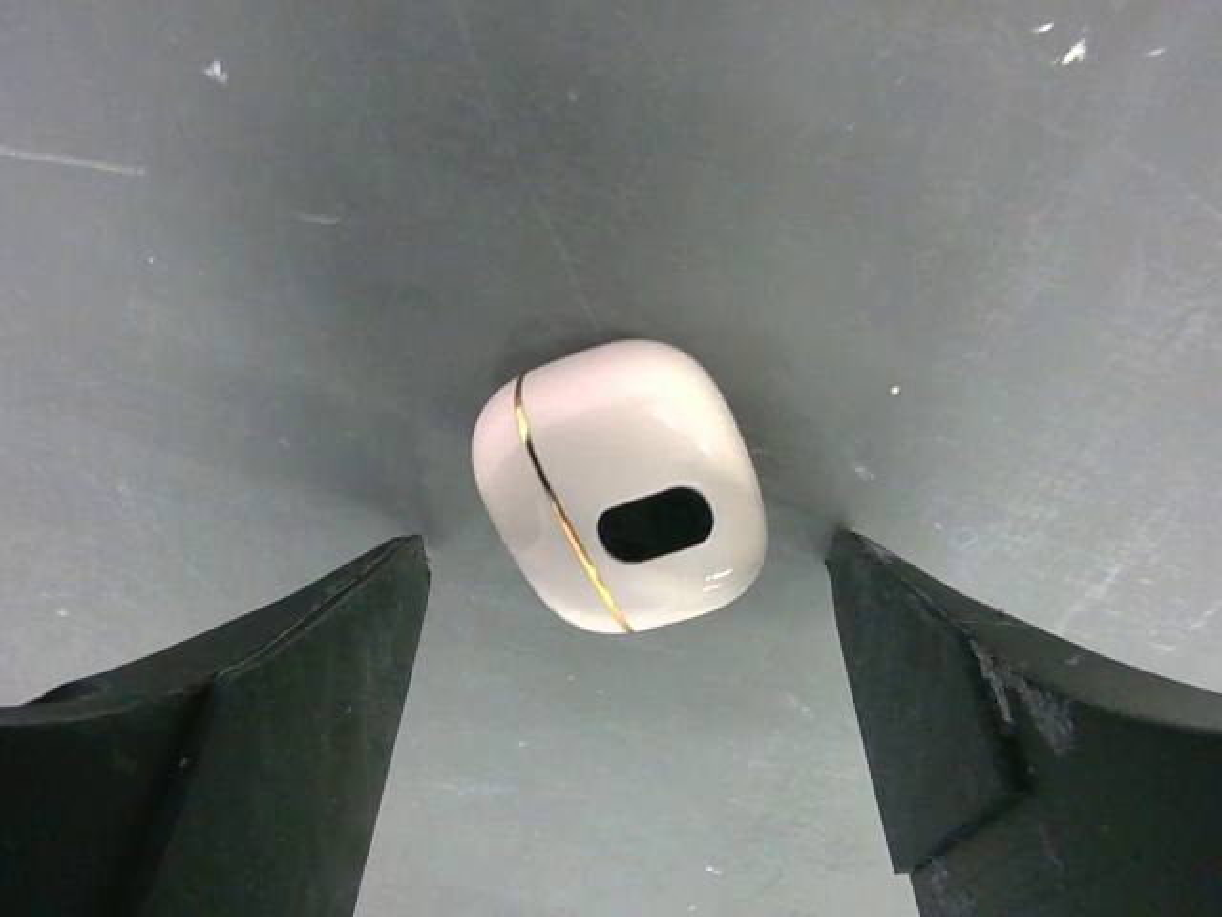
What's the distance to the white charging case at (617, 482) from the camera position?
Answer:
11.7 cm.
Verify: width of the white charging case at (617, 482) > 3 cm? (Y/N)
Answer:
Y
